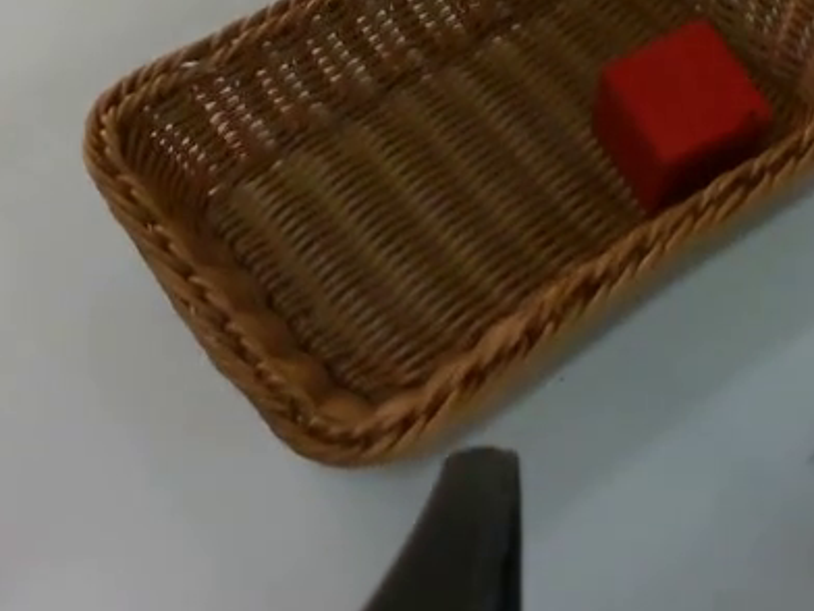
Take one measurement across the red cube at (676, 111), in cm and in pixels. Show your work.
Physical span ≈ 6.4 cm
Edges: (611, 155), (742, 67)
Span in the image = sqrt((742 - 611)^2 + (155 - 67)^2) = 158 px
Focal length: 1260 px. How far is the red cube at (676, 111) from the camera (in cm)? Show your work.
Depth = focal length * physical span / span in the image = 1260 * 6.4 / 158 = 51.0 cm
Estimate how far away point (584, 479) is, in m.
0.468
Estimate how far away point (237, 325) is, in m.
0.437
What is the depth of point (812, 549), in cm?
45.2
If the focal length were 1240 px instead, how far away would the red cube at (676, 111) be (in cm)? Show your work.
Depth = focal length * physical span / span in the image = 1240 * 6.4 / 158 = 50.2 cm
